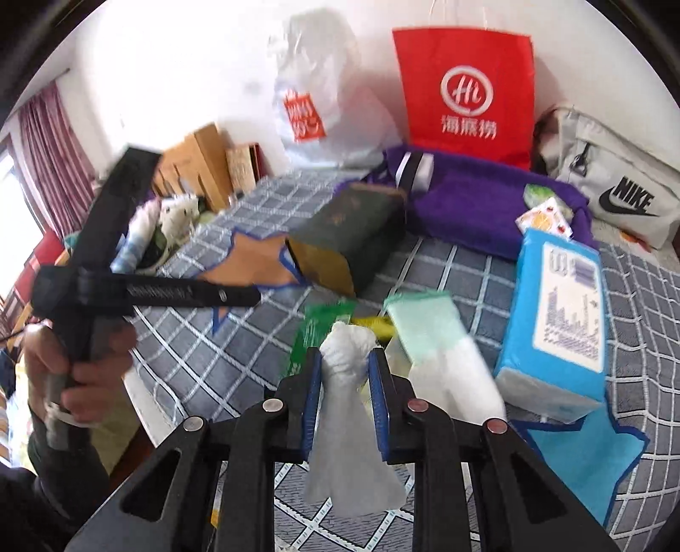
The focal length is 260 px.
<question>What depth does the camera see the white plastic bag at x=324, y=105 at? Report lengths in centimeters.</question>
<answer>I'd say 35.7 centimeters.</answer>
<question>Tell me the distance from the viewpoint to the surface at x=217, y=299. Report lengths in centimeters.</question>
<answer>That's 16.4 centimeters.</answer>
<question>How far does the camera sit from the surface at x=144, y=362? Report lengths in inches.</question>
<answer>It's 9.5 inches away.</answer>
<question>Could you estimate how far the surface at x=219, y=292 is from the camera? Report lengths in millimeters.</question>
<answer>168 millimeters from the camera.</answer>
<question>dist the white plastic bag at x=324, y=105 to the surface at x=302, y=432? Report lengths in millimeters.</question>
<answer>The distance is about 451 millimeters.</answer>
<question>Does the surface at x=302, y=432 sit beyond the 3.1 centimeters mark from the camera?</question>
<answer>yes</answer>
